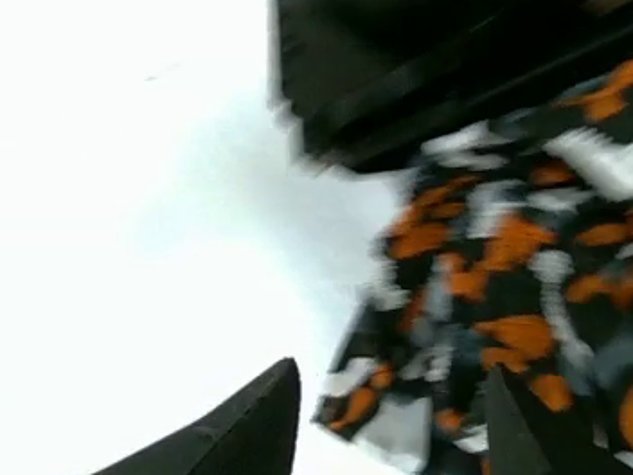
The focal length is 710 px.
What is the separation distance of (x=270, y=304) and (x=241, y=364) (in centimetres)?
2.8

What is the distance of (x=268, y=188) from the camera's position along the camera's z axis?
0.289 meters

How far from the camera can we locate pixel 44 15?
0.312 metres

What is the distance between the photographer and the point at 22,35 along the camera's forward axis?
1.033ft

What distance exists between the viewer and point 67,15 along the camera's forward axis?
0.309 metres

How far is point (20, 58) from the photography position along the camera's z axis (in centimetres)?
31.6

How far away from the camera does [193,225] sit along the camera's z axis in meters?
0.299

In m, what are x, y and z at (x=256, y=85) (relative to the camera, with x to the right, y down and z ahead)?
(-0.024, -0.060, 0.289)

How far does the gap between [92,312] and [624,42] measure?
246 millimetres

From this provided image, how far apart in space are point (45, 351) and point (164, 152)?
4.09 inches

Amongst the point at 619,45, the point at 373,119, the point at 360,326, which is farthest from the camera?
the point at 360,326

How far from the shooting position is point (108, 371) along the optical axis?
0.314m

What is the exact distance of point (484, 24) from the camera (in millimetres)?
144

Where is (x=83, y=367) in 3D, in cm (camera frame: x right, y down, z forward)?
(-10.1, 5.7, 31.7)

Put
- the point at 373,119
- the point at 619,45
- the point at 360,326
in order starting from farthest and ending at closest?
the point at 360,326 > the point at 373,119 > the point at 619,45

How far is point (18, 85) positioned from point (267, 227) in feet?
0.403

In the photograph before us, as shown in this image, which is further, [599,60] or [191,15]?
[191,15]

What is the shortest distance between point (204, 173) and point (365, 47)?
148 millimetres

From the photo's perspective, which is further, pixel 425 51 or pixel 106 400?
pixel 106 400

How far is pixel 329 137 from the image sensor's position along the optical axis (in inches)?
6.83

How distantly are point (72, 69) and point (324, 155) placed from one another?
0.569 ft

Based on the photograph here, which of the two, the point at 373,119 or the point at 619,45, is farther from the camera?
the point at 373,119

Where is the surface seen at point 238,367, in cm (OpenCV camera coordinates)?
(-3.3, 5.5, 29.7)
